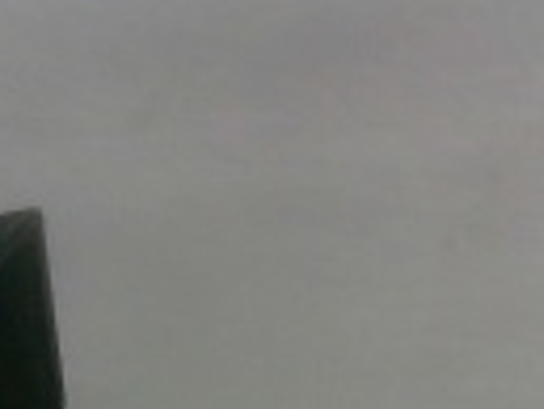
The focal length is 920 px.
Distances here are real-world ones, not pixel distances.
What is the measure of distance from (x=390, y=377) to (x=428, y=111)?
56 mm

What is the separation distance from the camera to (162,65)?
7.12 inches

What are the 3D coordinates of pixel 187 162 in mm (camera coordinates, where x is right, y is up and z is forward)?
(-16, 8, 184)

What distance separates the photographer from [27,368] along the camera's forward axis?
0.307 feet

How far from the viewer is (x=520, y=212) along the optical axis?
0.608ft

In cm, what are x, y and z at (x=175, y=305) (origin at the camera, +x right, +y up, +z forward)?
(-1.9, -2.1, 18.9)

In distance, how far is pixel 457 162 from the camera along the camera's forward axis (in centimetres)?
18.4

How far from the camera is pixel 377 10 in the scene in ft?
0.59

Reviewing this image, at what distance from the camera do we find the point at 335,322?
0.622ft

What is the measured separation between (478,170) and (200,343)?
0.07 metres

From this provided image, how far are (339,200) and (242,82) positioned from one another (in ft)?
0.10

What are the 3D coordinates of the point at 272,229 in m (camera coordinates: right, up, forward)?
(0.001, -0.005, 0.186)

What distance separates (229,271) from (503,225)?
57 millimetres

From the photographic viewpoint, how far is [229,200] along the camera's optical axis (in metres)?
0.18

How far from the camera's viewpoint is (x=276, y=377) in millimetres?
192

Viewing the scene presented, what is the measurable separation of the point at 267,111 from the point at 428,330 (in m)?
0.06

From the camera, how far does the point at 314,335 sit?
0.623 ft

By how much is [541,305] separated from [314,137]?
0.06 meters
